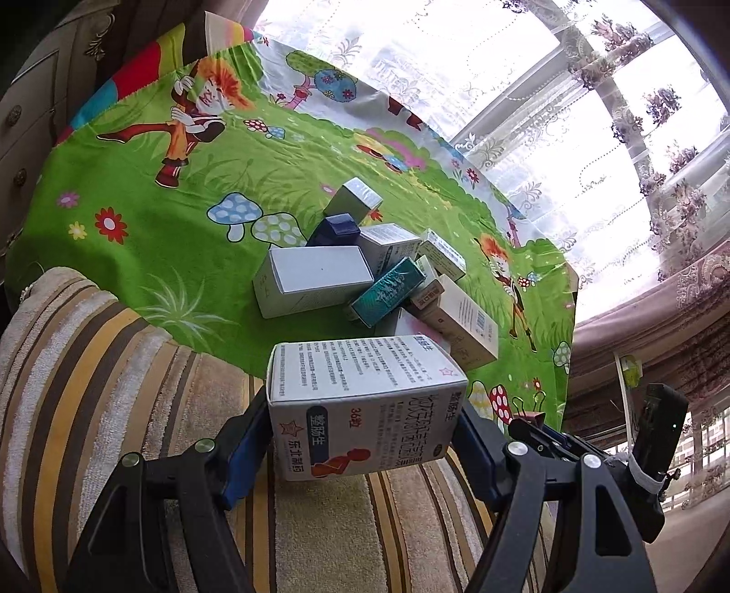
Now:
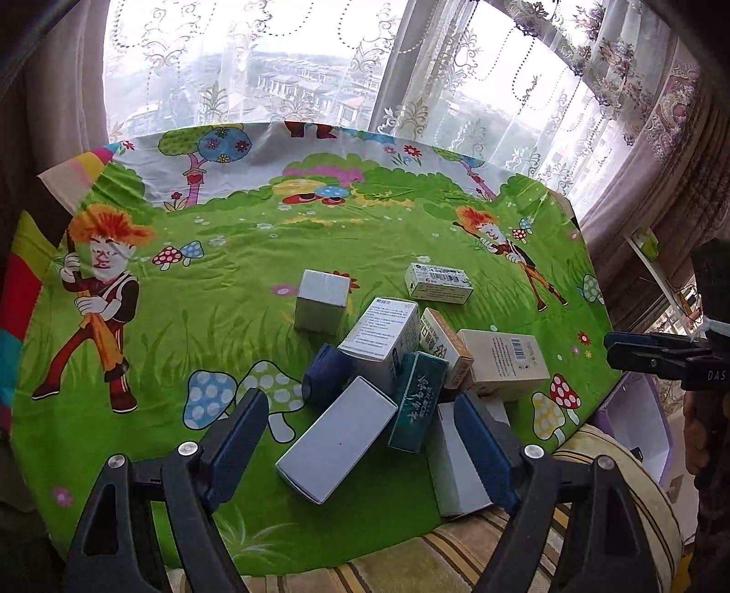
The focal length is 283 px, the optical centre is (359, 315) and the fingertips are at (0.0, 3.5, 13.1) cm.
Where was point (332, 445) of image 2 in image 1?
[316, 266]
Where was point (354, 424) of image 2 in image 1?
[339, 266]
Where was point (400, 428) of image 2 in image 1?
[367, 298]
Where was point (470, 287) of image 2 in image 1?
[464, 272]
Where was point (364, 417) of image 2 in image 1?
[348, 268]
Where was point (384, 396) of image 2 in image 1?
[368, 269]
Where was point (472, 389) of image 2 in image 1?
[432, 316]
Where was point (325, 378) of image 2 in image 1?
[335, 228]
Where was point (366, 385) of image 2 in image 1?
[359, 254]
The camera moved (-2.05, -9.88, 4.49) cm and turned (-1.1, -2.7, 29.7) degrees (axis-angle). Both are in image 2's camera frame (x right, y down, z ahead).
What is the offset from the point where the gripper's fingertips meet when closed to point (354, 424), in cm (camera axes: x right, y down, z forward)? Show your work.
Match in image 1: (339, 266)
Lens distortion: small
With the camera's turn undone = (339, 266) rotated by (1.1, 2.7, -29.7) degrees = (329, 274)
Parallax in y = 274 - 424 = -150 px
Pixels from centre = 274 - 315 = -41 px
Depth = (focal length · move down - pixels from centre · move ahead) / parallax = (283 · (-9.88) - (-41) · 4.49) / (-150) = (-2796.04 - (-184.09)) / (-150) = -2611.95 / (-150) = 17.4 cm
Right of the camera ≈ -0.4 cm
Down from the camera ≈ 7.1 cm
Offset = (right, down, depth) - fingertips = (-0.4, 7.1, 17.4) - (0.0, 3.5, 13.1) = (-0.4, 3.6, 4.3) cm
Would the fingertips close on that exact spot? no
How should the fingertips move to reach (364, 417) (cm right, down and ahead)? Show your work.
Match in image 1: (348, 268)
Lens distortion: small
With the camera's turn undone = (348, 268) rotated by (1.1, 2.7, -29.7) degrees = (338, 271)
Parallax in y = 271 - 417 = -146 px
Pixels from centre = 271 - 315 = -44 px
Depth = (focal length · move down - pixels from centre · move ahead) / parallax = (283 · (-9.88) - (-44) · 4.49) / (-146) = (-2796.04 - (-197.56)) / (-146) = -2598.48 / (-146) = 17.8 cm
Right of the camera ≈ 0.3 cm
Down from the camera ≈ 6.7 cm
Offset = (right, down, depth) - fingertips = (0.3, 6.7, 17.8) - (0.0, 3.5, 13.1) = (0.3, 3.2, 4.7) cm
Would the fingertips close on that exact spot? no
